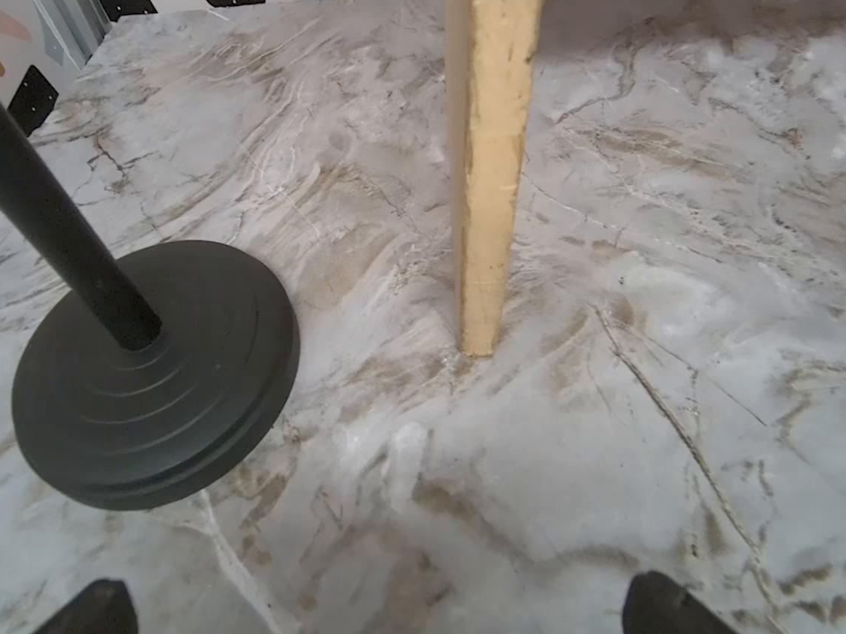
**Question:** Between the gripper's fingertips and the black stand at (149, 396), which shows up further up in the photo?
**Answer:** the black stand at (149, 396)

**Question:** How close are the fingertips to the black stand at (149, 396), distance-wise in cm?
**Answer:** 12.4 cm

